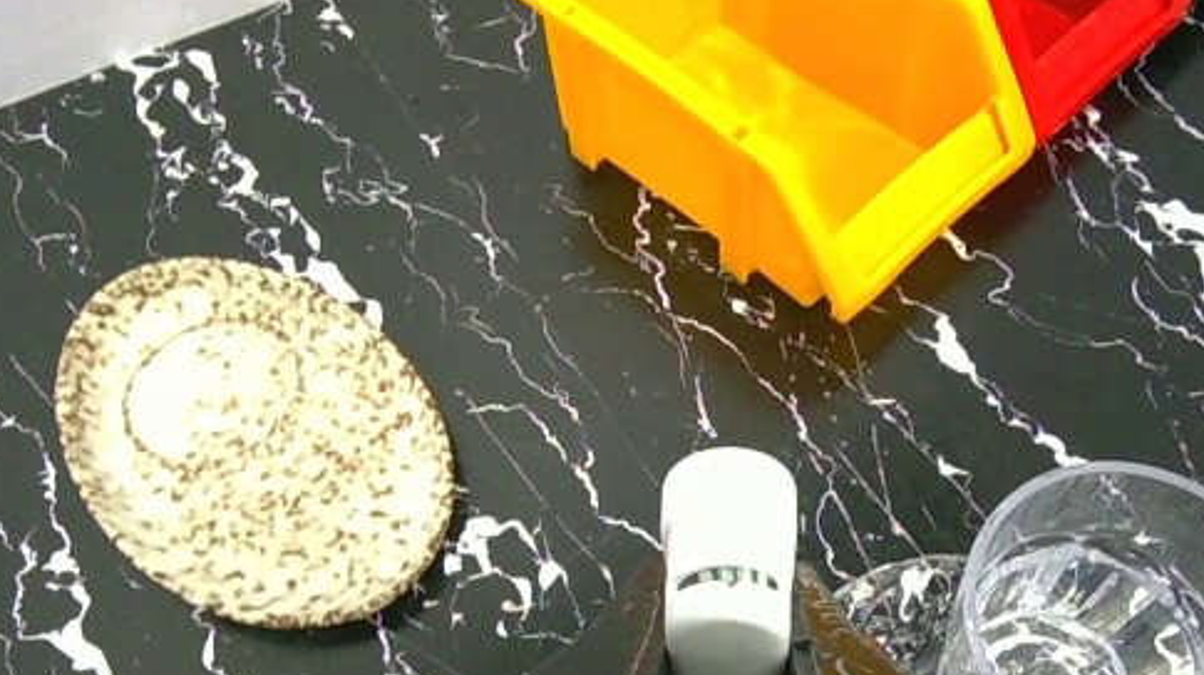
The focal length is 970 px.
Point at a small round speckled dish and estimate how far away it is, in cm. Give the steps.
Position in the image: (254, 440)
Edges: (145, 574), (355, 313)
Apparent span = √((355 - 145)² + (574 - 313)²) = 335 px
Physical span ≈ 11.8 cm
Depth = focal length · physical span / apparent span = 970 · 11.8 / 335 = 34.2 cm
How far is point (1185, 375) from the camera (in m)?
0.372
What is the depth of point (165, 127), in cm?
43.4
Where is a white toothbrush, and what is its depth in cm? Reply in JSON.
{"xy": [731, 564], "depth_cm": 10.1}
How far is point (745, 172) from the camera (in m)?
0.336
